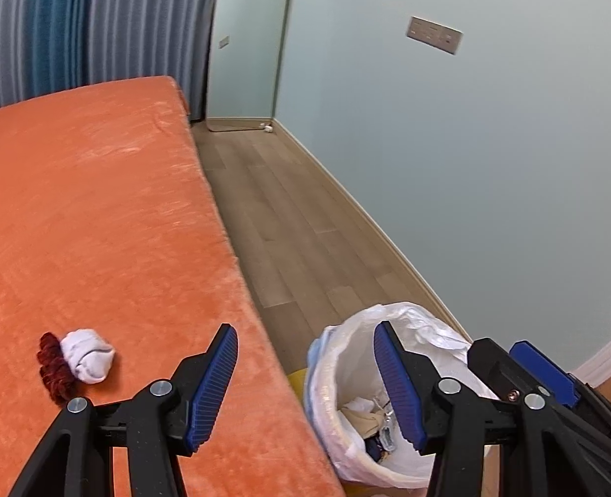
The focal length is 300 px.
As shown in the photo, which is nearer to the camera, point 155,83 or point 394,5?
point 394,5

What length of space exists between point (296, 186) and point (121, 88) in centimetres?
100.5

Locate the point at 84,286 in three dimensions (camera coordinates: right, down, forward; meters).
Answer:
(-0.323, 0.056, 0.359)

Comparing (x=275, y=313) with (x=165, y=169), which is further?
(x=275, y=313)

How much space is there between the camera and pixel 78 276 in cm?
36.7

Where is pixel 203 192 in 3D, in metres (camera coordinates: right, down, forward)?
(-0.210, -0.117, 0.600)

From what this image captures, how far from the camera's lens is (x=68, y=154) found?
588mm

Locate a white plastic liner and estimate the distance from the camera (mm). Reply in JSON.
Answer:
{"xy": [407, 323], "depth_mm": 417}

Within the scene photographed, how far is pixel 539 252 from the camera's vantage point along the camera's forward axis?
2.339ft

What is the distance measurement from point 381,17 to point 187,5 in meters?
1.161

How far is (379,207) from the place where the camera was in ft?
4.321

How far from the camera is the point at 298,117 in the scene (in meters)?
1.772

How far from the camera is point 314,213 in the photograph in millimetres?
1435

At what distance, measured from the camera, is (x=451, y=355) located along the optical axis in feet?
1.309

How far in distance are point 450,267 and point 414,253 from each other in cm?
18.5

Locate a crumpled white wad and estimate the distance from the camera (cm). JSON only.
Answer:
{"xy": [88, 355], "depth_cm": 25.7}

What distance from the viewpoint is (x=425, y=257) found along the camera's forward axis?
1135 mm

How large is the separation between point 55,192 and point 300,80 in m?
1.578

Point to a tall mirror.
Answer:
(249, 31)

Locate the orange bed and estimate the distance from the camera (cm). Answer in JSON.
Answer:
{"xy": [56, 224], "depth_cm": 42.4}

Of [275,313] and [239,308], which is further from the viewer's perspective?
[275,313]
